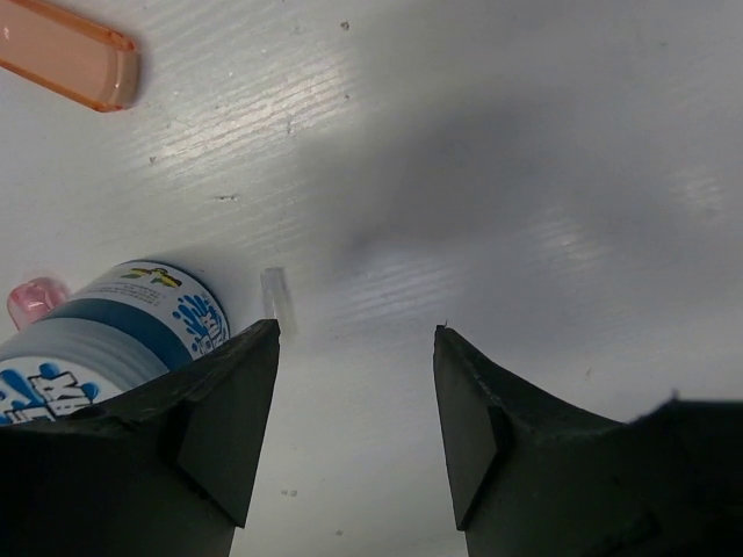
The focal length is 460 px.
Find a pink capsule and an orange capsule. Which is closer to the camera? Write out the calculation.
Pink capsule: at (37, 296), depth: about 19.0 cm
Orange capsule: at (84, 60), depth: about 14.9 cm
Depths: 14.9 < 19.0
Closer to the camera: orange capsule
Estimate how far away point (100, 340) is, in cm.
13.8
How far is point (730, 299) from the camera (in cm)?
19.4
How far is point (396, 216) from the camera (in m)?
0.182
